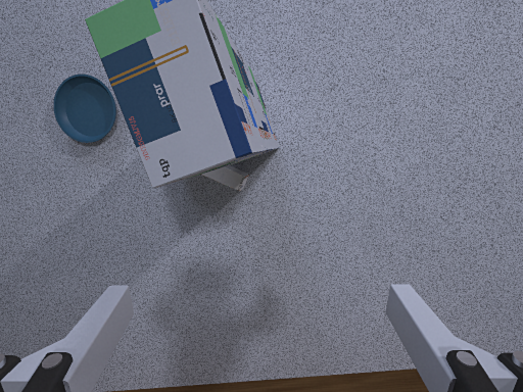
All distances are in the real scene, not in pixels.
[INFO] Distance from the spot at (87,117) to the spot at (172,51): 35.0 centimetres
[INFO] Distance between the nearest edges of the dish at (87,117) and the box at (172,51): 13.5 centimetres
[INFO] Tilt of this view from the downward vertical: 12°
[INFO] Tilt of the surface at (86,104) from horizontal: 0°
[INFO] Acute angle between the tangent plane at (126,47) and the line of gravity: 90°
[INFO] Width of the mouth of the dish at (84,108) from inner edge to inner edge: 9.0 centimetres
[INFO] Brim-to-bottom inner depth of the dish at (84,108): 1.2 centimetres
